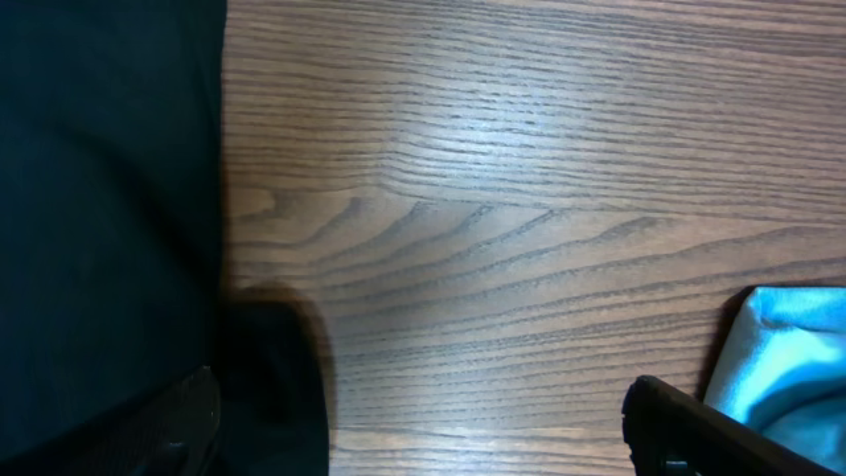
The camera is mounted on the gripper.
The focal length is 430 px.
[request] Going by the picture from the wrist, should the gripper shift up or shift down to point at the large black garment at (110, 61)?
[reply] up
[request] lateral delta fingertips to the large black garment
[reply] left 0.122 m
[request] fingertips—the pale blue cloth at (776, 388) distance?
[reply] 0.214 m
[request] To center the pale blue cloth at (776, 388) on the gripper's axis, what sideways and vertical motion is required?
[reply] right 0.175 m / down 0.087 m
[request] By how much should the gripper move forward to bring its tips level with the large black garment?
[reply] 0.108 m
